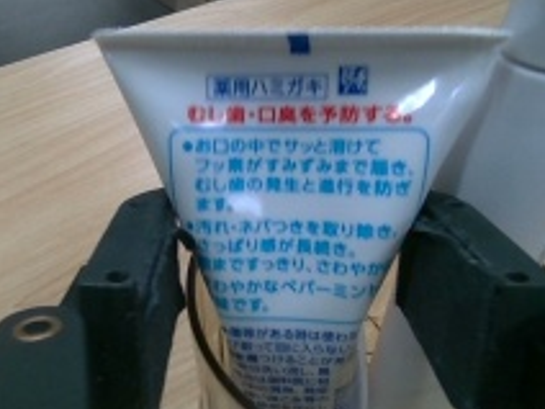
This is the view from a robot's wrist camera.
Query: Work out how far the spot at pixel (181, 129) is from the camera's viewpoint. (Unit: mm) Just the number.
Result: 86
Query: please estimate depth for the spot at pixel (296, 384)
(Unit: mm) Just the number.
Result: 96
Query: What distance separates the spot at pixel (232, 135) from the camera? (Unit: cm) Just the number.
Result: 8.5
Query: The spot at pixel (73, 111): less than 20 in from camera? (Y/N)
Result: Y
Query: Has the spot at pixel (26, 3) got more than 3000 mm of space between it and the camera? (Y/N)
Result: N
